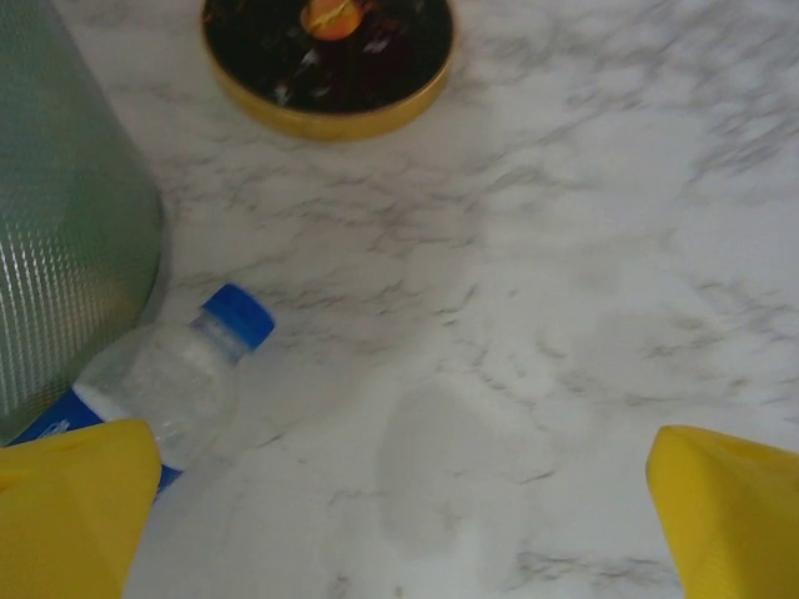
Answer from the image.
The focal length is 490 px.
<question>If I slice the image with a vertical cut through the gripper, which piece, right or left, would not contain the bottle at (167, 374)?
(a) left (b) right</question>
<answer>b</answer>
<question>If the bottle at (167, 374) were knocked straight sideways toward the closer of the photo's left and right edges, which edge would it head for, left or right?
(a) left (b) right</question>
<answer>a</answer>
